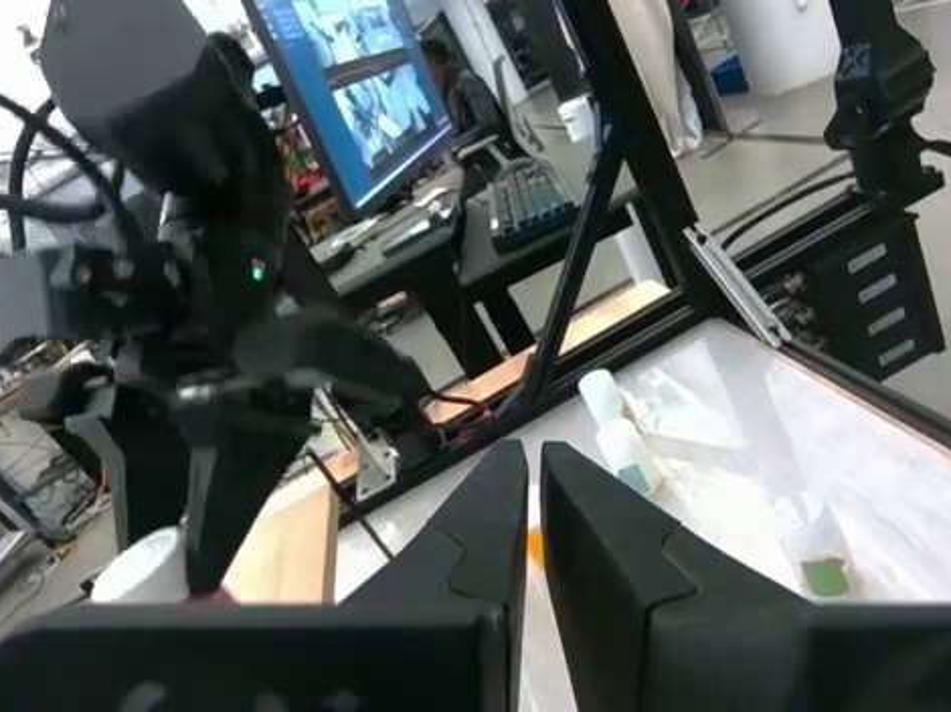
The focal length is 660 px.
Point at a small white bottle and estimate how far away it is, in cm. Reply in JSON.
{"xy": [626, 456], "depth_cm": 51.5}
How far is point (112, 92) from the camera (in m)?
0.228
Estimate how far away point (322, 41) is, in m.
0.829
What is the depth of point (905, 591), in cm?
36.5
